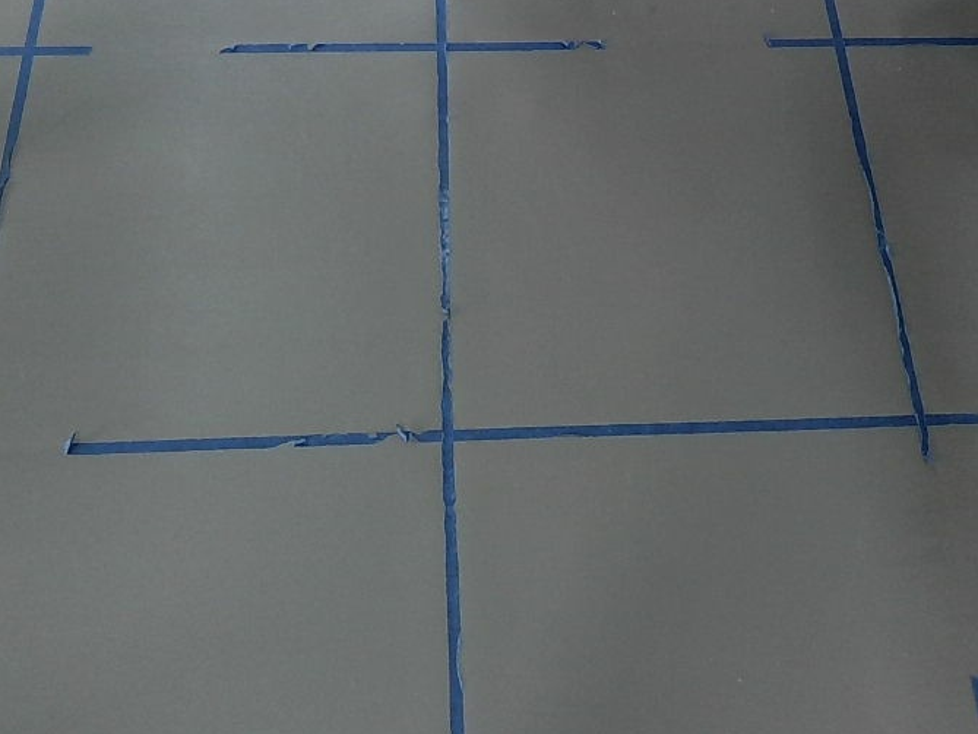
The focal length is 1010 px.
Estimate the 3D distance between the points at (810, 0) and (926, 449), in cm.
48.1
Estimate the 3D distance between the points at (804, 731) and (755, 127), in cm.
53.7
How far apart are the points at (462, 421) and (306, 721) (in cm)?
25.5
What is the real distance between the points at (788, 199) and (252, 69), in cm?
52.6
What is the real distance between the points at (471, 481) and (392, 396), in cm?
9.9
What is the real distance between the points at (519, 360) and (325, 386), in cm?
16.5
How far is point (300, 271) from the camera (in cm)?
89.0
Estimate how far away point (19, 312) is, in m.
0.865
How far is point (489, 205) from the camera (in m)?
0.927
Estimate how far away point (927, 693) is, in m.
0.761
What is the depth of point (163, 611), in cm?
77.3
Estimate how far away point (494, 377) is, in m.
0.857
